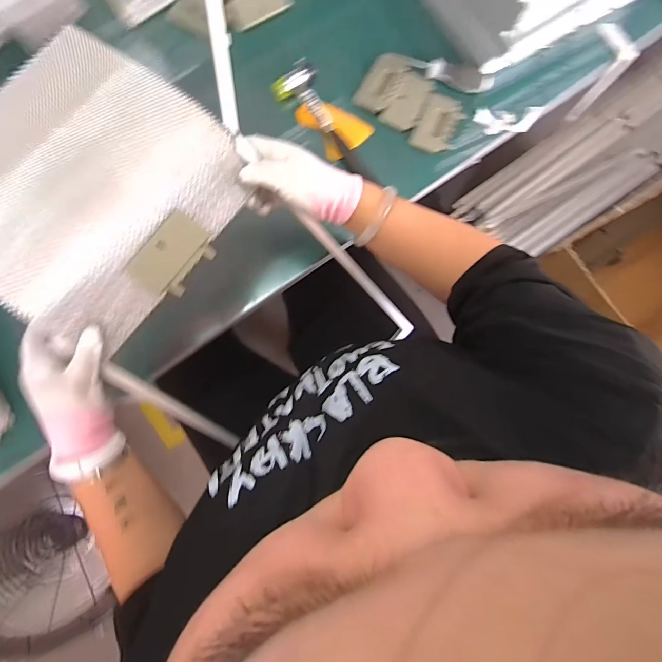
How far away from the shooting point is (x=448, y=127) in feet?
1.878

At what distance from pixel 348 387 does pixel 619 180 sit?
709mm

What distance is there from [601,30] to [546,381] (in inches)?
25.74

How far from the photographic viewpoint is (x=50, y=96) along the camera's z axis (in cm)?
46.0

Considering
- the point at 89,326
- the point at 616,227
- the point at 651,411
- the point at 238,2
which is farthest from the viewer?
the point at 616,227

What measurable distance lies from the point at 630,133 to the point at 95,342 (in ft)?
3.051

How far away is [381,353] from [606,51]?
63.6 centimetres

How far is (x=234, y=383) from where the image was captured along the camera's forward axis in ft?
2.459

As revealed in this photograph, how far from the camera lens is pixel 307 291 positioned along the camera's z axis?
2.569 feet

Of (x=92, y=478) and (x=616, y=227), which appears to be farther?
(x=616, y=227)

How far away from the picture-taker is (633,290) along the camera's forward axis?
1.054 m

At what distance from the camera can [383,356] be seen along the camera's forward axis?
37.4 cm

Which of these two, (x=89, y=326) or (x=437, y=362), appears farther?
(x=89, y=326)

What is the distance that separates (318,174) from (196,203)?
134mm

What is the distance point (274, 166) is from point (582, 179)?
616 mm

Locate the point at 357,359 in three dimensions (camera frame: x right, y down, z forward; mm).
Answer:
(27, 29, 394)

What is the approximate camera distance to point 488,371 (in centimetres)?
30.0

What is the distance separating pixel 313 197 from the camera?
1.394 feet

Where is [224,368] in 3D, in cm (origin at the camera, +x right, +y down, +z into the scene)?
(-20.2, 7.0, 73.9)

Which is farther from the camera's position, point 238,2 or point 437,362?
point 238,2

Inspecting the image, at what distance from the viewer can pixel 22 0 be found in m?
0.467

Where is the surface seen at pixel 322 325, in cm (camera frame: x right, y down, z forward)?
(-1.8, -1.1, 79.5)

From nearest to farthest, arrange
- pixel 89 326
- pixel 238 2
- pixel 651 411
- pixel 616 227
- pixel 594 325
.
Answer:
pixel 651 411 < pixel 594 325 < pixel 89 326 < pixel 238 2 < pixel 616 227
